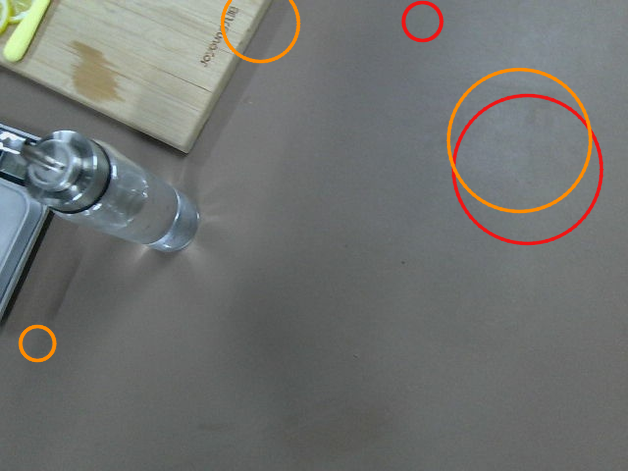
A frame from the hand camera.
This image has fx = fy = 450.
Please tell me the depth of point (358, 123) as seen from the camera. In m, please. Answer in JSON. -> {"value_m": 0.447}
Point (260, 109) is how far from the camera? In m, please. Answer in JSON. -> {"value_m": 0.460}
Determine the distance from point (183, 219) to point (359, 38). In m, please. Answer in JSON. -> {"value_m": 0.253}
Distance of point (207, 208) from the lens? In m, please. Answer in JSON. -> {"value_m": 0.449}
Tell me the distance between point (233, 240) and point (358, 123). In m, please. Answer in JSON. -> {"value_m": 0.169}
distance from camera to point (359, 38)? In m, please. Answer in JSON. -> {"value_m": 0.461}
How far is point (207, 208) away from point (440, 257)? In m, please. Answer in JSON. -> {"value_m": 0.228}
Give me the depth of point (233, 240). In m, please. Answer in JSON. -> {"value_m": 0.440}
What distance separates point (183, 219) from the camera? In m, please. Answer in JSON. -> {"value_m": 0.414}
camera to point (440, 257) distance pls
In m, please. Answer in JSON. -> {"value_m": 0.417}
